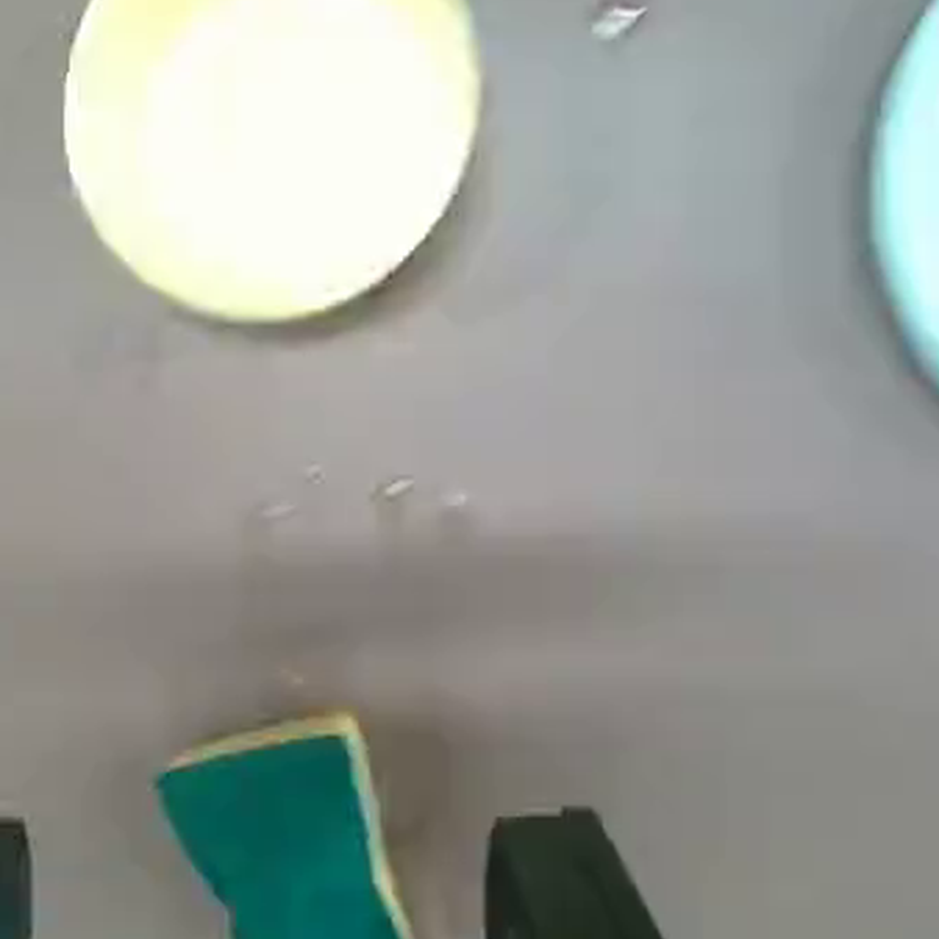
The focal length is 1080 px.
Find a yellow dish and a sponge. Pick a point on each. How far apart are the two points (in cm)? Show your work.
Yellow dish: pixel (273, 95), depth ≈ 34.6 cm
Sponge: pixel (290, 879), depth ≈ 35.8 cm
Gap in the image plane ≈ 25.7 cm
Depth gap = 35.8 - 34.6 = 1.2 cm
Distance = sqrt(gap in the image plane^2 + depth gap^2) = sqrt(25.7^2 + 1.2^2) = 25.7 cm
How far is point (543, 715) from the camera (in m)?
0.367
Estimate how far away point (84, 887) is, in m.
0.399
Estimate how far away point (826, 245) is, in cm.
33.4
